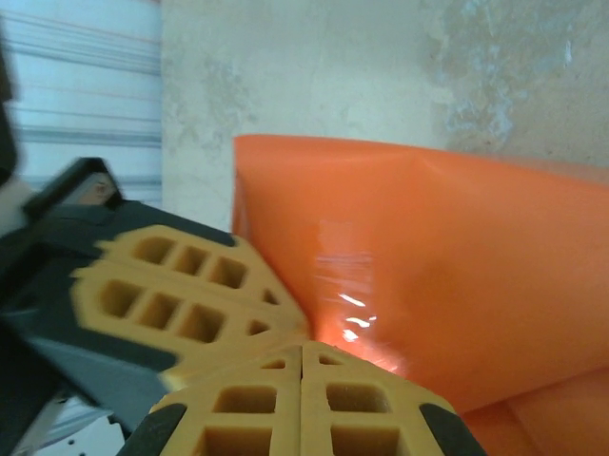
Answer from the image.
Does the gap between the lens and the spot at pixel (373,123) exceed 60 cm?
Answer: No.
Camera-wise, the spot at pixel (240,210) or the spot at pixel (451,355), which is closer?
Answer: The spot at pixel (451,355).
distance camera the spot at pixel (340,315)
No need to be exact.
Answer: 10 cm.
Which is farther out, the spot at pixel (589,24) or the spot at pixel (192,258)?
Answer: The spot at pixel (589,24).
